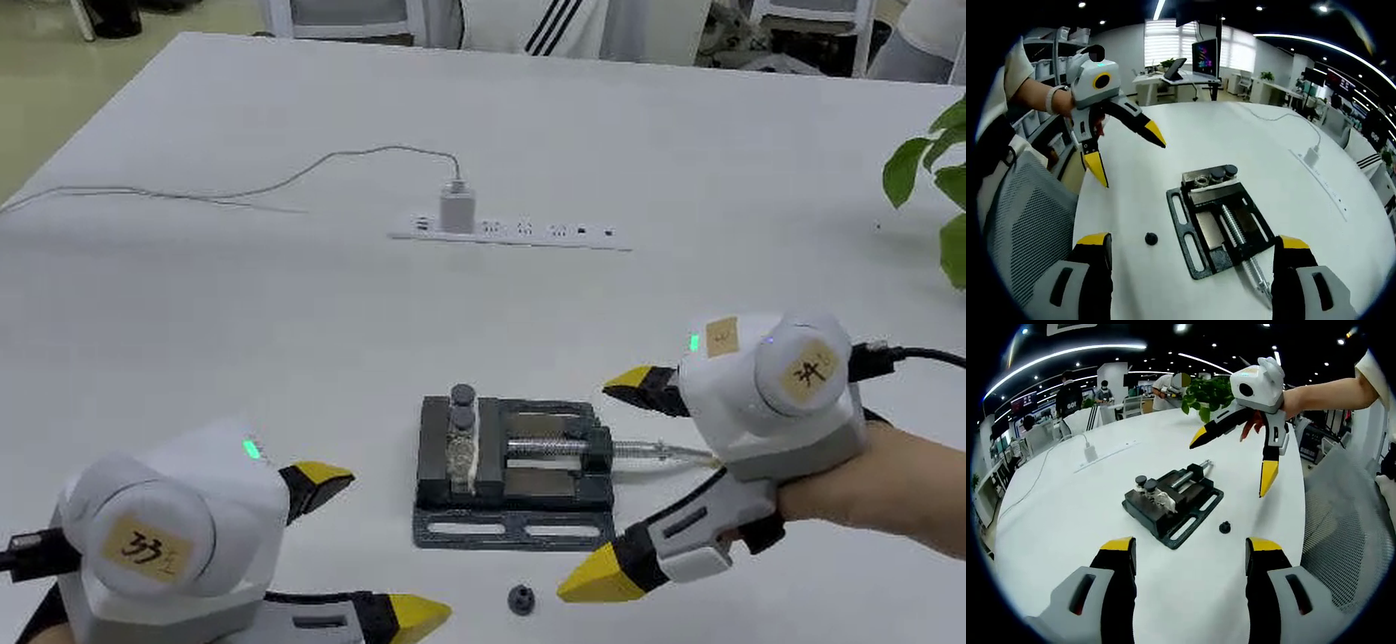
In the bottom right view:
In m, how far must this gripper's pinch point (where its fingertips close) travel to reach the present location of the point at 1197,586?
0.073

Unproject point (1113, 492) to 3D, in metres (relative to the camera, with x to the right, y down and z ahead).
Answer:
(-0.162, 0.026, 0.273)

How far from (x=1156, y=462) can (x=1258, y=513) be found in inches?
11.24

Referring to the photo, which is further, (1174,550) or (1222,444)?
(1222,444)

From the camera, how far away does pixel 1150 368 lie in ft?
14.449

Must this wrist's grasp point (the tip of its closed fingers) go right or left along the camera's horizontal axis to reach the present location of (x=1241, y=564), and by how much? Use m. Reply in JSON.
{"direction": "right", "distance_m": 0.069}

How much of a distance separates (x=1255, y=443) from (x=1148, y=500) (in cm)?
52.5

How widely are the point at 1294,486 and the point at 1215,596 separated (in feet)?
1.072

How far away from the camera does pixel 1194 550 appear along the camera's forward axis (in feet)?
0.585

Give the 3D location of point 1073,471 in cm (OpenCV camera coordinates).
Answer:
(-36.6, -2.9, 34.5)

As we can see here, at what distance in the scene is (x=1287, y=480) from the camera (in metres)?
0.320

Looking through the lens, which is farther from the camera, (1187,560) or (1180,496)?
(1180,496)

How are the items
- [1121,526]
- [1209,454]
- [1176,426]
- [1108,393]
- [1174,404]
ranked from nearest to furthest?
[1121,526]
[1209,454]
[1176,426]
[1174,404]
[1108,393]

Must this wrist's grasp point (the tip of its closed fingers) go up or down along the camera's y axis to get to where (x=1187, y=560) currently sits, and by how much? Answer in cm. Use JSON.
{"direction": "down", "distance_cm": 4.7}

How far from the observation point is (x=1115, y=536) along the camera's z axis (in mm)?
187

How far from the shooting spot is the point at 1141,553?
169mm

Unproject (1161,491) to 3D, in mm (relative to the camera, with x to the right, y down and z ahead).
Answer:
(-39, 17, 212)

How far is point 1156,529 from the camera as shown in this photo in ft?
0.576

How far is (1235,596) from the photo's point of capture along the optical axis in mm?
119

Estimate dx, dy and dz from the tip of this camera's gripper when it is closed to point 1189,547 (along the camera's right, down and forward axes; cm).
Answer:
(-0.2, 3.6, 6.6)

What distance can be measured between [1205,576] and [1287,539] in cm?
15.2

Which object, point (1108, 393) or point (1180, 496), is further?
point (1108, 393)

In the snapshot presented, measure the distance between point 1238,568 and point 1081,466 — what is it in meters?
0.497

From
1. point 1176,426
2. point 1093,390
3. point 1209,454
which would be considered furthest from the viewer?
point 1093,390

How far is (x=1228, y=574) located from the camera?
0.145m

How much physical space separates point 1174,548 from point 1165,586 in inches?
2.23

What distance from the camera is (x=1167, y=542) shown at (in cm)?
18.1
